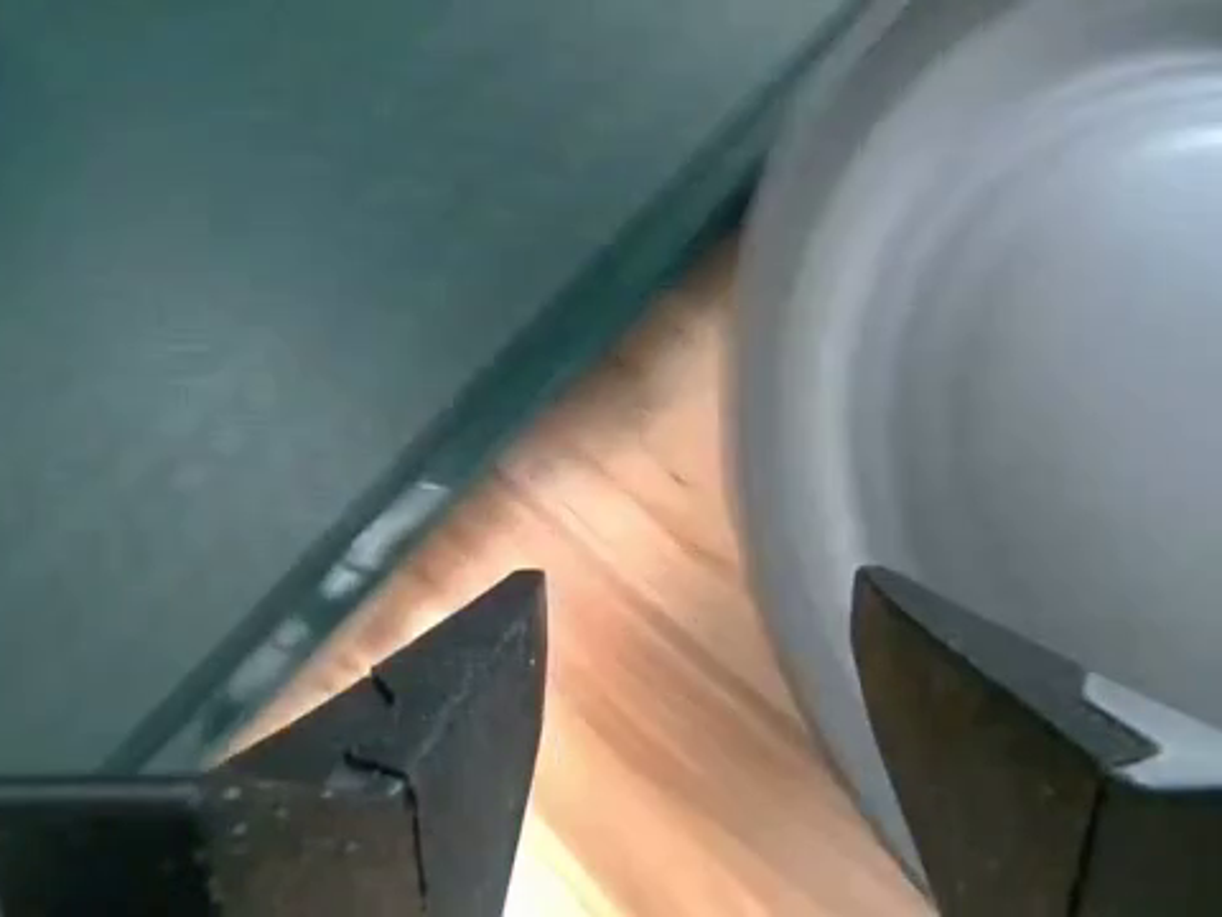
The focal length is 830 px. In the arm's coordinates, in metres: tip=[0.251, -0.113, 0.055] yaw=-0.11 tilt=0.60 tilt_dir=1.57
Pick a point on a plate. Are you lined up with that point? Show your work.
Plate: pixel (1083, 385)
Spot straight below the gripper: (706, 621)
Gap right in the image ≈ 0.079 m
Gap up in the image ≈ 0.048 m
Image right, in the arm's axes = (cos(yaw), sin(yaw)) = (cos(-0.11), sin(-0.11)) = (0.994, -0.110)
Image up, in the arm's axes = (-sin(yaw), cos(yaw)) = (0.110, 0.994)
Move = gap right × image right + gap up × image up = 0.079 × (0.994, -0.110) + 0.048 × (0.110, 0.994) = (0.084, 0.039) m
Target = tip + move = (0.251, -0.113) + (0.084, 0.039) = (0.335, -0.074) m
Distance to move = √(0.084² + 0.039²) = 0.093 m
Lined up (within 0.02 m)? 0.093 ≥ 0.02, so no
